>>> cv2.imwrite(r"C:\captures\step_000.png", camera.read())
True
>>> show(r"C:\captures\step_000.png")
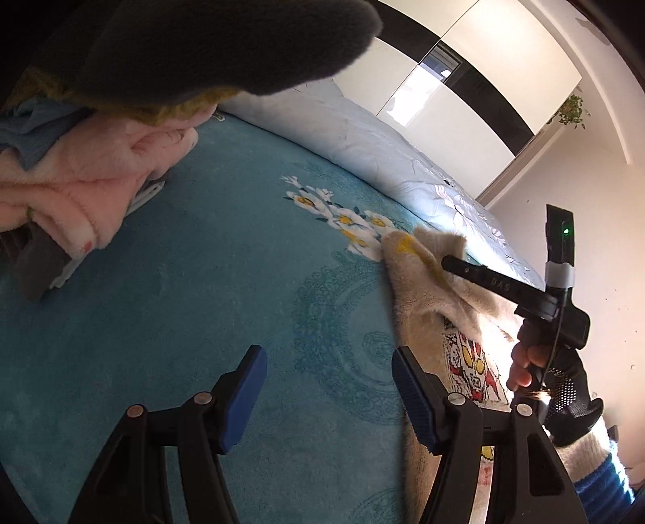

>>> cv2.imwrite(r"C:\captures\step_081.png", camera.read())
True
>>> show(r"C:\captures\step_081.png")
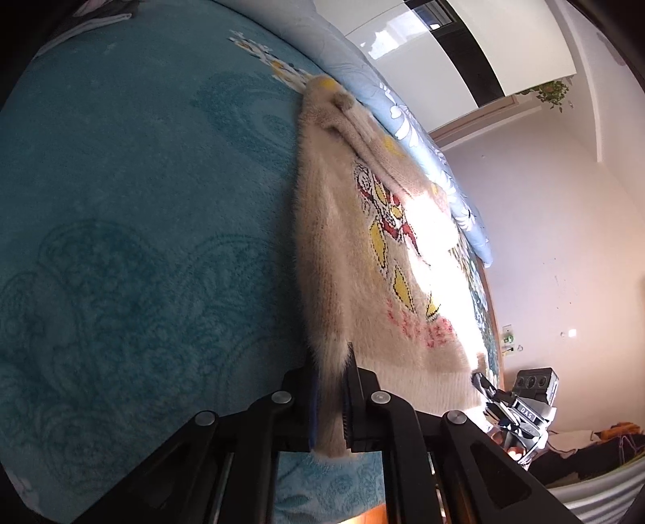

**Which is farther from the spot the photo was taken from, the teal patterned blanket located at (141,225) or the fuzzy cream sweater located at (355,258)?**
The fuzzy cream sweater

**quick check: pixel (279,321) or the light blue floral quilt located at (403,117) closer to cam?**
Pixel (279,321)

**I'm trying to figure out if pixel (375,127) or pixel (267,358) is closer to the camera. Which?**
Pixel (267,358)

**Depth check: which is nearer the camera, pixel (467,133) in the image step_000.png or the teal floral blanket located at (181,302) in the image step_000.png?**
The teal floral blanket located at (181,302) in the image step_000.png

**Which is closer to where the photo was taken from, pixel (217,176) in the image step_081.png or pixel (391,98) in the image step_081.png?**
Pixel (217,176) in the image step_081.png

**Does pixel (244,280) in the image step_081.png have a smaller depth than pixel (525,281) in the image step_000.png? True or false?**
True

